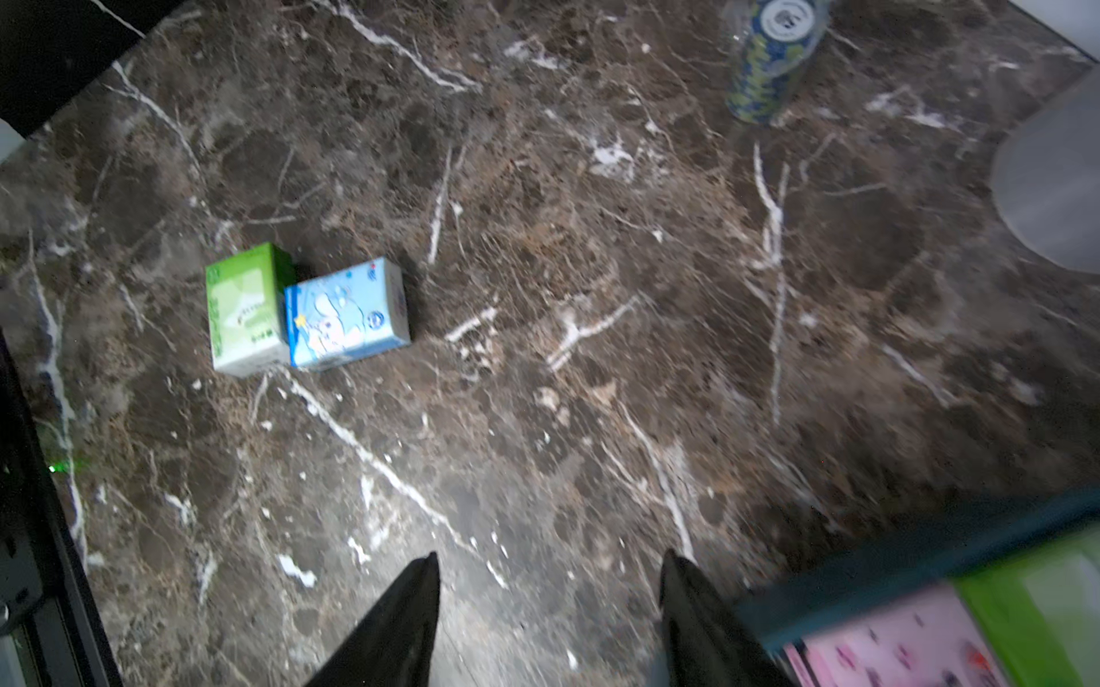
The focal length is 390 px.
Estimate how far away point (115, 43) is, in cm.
38.2
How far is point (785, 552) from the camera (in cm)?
21.0
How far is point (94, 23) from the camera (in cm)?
36.6
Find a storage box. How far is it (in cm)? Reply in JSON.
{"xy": [345, 308], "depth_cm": 24.5}
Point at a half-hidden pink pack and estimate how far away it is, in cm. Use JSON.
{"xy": [914, 642], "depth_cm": 14.5}
